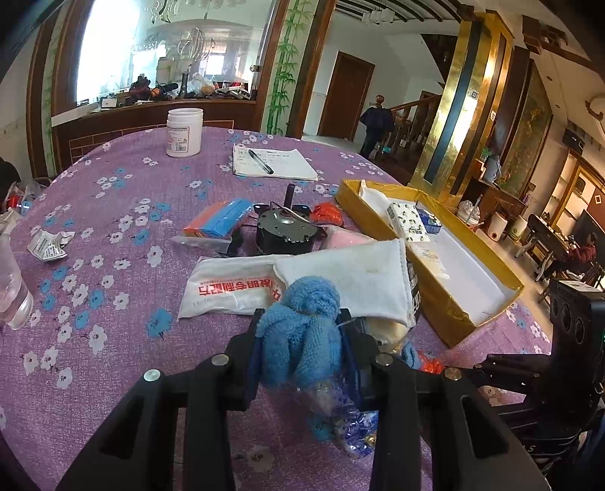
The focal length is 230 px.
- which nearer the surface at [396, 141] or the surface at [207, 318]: the surface at [207, 318]
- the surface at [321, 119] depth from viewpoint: 4342 millimeters
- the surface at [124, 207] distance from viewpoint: 264 millimeters
